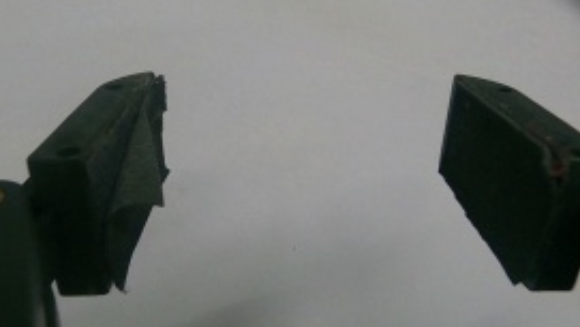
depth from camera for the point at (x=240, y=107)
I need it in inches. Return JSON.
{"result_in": 7.2}
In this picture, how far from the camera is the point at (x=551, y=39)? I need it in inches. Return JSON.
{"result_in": 10.4}
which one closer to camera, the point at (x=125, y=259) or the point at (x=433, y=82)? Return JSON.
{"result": "point at (x=125, y=259)"}
